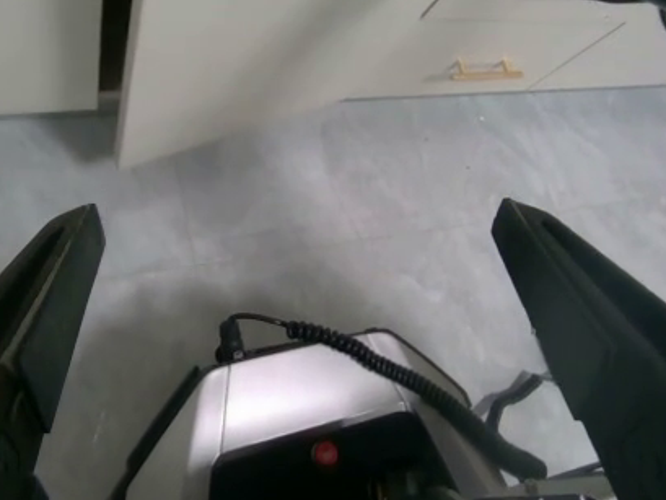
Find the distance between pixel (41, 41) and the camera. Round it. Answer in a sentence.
As far as I can tell, pixel (41, 41) is 54 centimetres from the camera.
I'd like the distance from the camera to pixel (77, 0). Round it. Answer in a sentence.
Seen from the camera, pixel (77, 0) lies at a depth of 49 centimetres.
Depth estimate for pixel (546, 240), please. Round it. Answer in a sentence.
Seen from the camera, pixel (546, 240) lies at a depth of 11 centimetres.
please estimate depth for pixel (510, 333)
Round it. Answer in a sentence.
The estimated depth of pixel (510, 333) from the camera is 103 centimetres.
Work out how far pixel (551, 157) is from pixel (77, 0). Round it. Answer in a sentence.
The 3D distance between pixel (551, 157) and pixel (77, 0) comes to 100 centimetres.
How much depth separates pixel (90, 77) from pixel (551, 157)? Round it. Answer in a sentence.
The front-to-back separation from pixel (90, 77) back to pixel (551, 157) is 57 centimetres.
